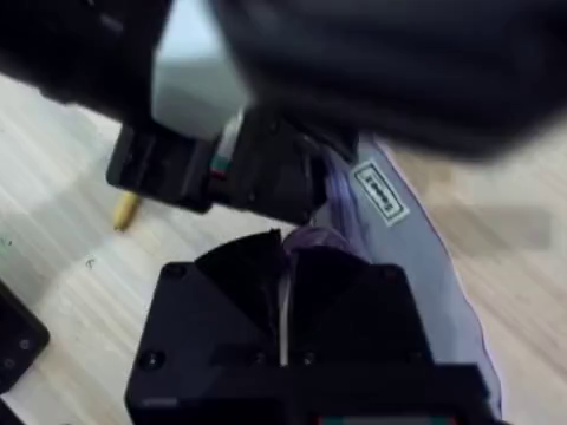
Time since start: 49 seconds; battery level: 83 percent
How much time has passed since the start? 49 seconds
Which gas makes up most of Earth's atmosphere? Nitrogen
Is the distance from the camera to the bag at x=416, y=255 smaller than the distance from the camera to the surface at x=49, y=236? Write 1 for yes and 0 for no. 1
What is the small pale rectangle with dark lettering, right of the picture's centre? Label
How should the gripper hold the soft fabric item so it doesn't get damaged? Pinch a fold of the fabric gently but firmly, and lift it slowly without tugging on the label.
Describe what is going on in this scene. Dark gripper parts reach over a light wood-grain surface, close to a soft greyish-purple fabric item. A small yellowish object lies off to the left, and the dark parts nearest the camera look blurry.
